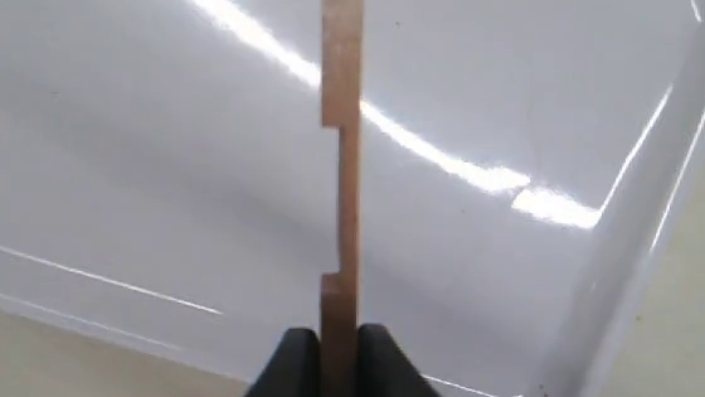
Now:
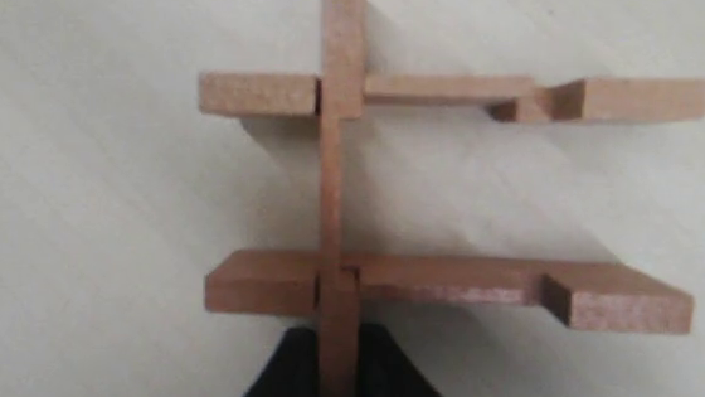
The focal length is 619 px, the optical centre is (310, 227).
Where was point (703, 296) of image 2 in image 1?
out of view
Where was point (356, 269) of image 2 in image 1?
moved
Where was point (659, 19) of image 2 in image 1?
out of view
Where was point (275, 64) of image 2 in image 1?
out of view
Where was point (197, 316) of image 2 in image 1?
out of view
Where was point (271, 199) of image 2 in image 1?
out of view
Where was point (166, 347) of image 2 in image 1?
out of view
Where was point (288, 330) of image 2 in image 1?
on the gripper
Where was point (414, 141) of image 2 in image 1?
out of view
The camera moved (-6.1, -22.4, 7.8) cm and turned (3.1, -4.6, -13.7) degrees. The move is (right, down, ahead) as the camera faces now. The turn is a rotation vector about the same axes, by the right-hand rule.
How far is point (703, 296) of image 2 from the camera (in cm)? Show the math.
Same point in image 1: out of view, so can't triangulate
Depth ~ 11.8 cm
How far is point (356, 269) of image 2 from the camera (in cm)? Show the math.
Same point in image 1: it moved, so can't triangulate
Depth ~ 11.0 cm
